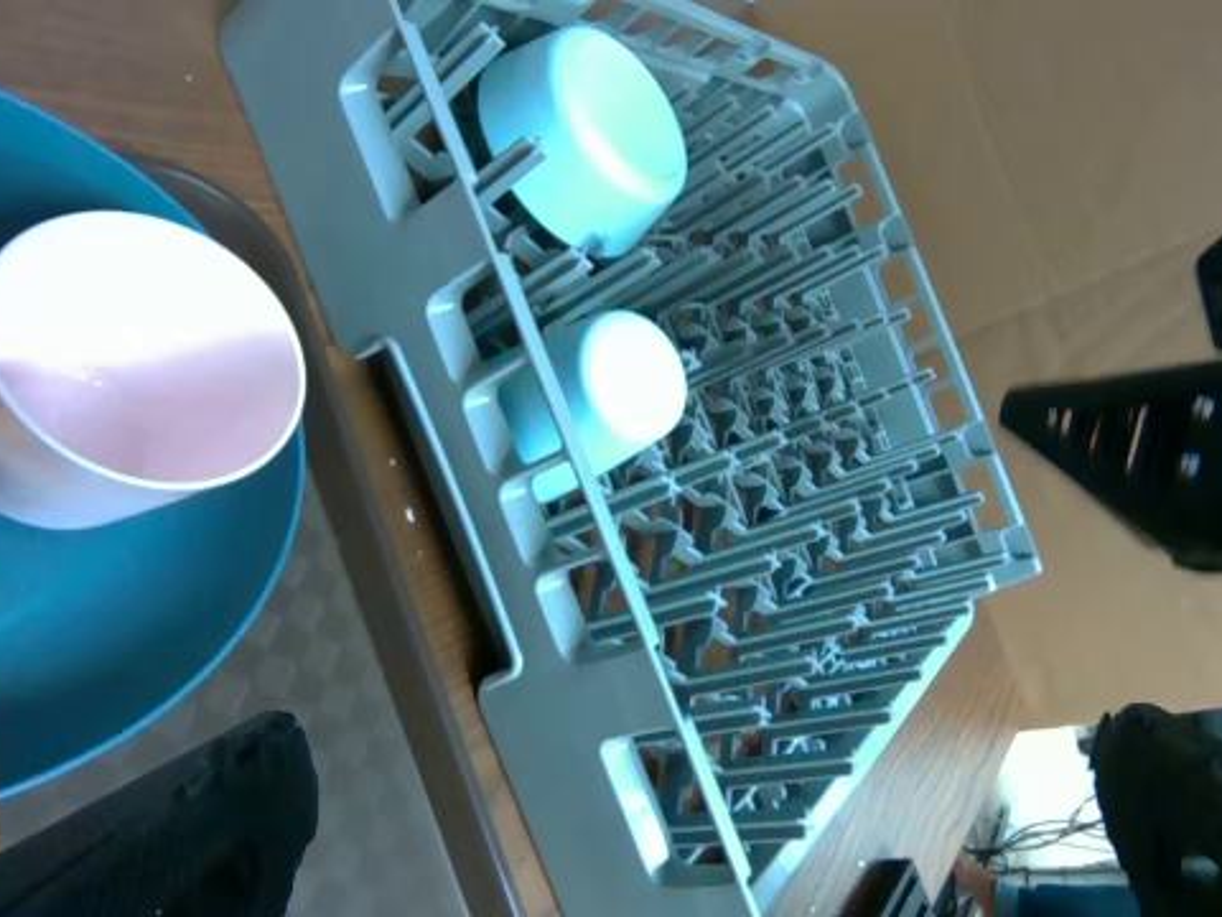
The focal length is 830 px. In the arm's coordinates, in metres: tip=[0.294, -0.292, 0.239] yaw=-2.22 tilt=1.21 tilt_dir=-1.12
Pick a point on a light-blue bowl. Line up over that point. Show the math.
Light-blue bowl: pixel (118, 602)
Where the gripper would land: (12, 852)
Error right in the image ≈ -0.002 m
Error up in the image ≈ 0.070 m
Image right, in the arm's axes = (cos(yaw), sin(yaw)) = (cos(-2.22), sin(-2.22)) = (-0.605, -0.797)
Image up, in the arm's axes = (-sin(yaw), cos(yaw)) = (0.797, -0.605)
Move = error right · image right + error up · image up = -0.002 · (-0.605, -0.797) + 0.070 · (0.797, -0.605) = (0.057, -0.041) m
Goal = tip + move = (0.294, -0.292) + (0.057, -0.041) = (0.351, -0.333) m
Length of the move = √(0.057² + (-0.041)²) = 0.070 m
Lined up already (within 0.02 m)? 0.070 ≥ 0.02, so no
